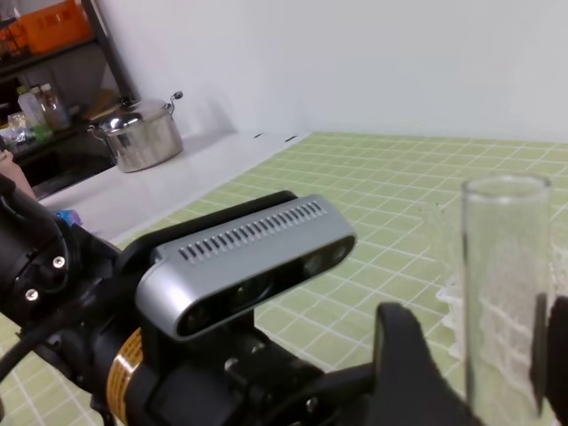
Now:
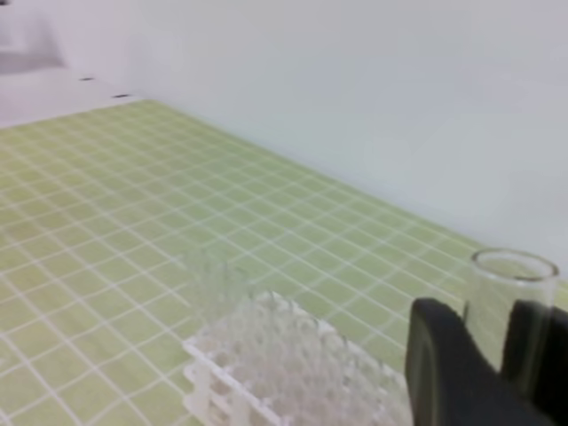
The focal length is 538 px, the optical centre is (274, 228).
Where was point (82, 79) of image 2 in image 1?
[254, 136]
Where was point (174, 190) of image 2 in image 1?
[367, 195]
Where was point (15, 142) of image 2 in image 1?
[224, 199]
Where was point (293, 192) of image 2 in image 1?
[481, 163]
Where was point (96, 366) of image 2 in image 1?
[359, 342]
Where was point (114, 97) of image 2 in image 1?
[287, 140]
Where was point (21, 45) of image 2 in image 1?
[197, 128]
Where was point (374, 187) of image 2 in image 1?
[567, 133]
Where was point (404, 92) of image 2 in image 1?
out of view
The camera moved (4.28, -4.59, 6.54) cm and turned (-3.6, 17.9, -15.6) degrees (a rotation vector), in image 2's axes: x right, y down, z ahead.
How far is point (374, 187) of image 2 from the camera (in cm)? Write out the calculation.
In image 1: (567, 133)
Lens distortion: small
Without the rotation = (567, 133) rotated by (3.6, -17.9, 15.6) degrees = (395, 163)
Parallax in y = 163 - 187 = -24 px
Pixels from centre = 163 - 228 = -65 px
Depth = (focal length × move down - pixels from centre × move ahead) / parallax = (538 × (-4.59) - (-65) × 6.54) / (-24) = (-2469.42 - (-425.1)) / (-24) = -2044.32 / (-24) = 85.2 cm
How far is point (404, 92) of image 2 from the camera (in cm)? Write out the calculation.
In image 1: out of view, so can't triangulate
Depth ≈ 75.1 cm
